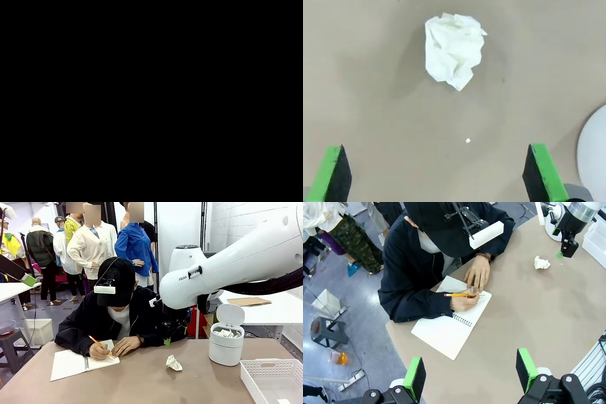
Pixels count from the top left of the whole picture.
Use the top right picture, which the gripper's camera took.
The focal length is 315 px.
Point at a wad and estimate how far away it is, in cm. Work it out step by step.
Location: (454, 48)
Edge pixels: (443, 81), (459, 15)
Apparent size = sqrt((459 - 443)^2 + (81 - 15)^2) = 68 px
True size ≈ 6.0 cm
Depth = focal length * true size / apparent size = 315 * 6.0 / 68 = 27.8 cm
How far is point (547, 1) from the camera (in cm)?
29.3
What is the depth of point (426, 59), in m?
0.27
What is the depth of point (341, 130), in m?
0.30
